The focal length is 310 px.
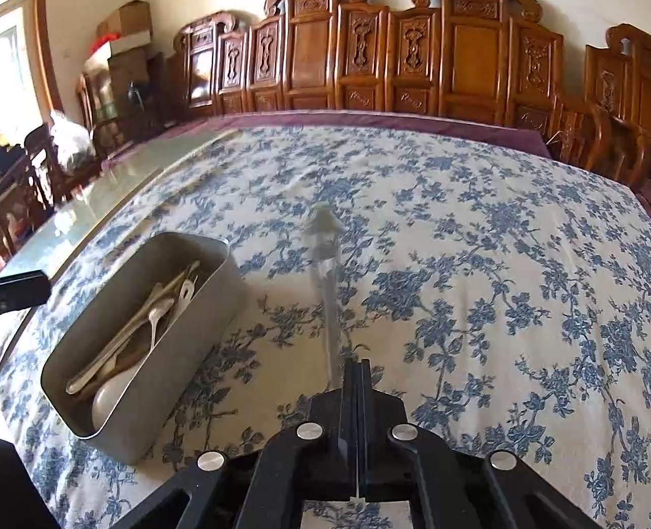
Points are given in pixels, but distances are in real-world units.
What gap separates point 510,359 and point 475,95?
1.156m

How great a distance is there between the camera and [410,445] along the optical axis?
0.066m

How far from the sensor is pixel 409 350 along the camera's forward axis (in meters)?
0.229

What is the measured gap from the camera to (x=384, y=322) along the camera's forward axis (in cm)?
25.2

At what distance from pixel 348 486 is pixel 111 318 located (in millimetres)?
301

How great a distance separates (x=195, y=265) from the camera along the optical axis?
31.2 centimetres

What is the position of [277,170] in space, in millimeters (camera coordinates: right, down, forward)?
(-83, -159, 512)

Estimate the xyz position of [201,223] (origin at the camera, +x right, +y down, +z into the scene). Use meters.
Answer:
(-0.174, -0.059, 0.415)

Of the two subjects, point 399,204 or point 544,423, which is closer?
point 544,423

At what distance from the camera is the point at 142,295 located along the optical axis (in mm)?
300

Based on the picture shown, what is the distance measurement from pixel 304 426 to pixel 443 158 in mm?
523

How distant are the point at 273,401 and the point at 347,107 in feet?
4.291

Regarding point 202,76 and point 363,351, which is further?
point 202,76

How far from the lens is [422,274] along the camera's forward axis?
0.949 feet

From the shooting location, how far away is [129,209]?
51.0cm

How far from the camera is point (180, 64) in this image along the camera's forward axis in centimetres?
150.1

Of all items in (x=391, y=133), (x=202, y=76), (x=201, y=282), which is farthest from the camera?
(x=202, y=76)
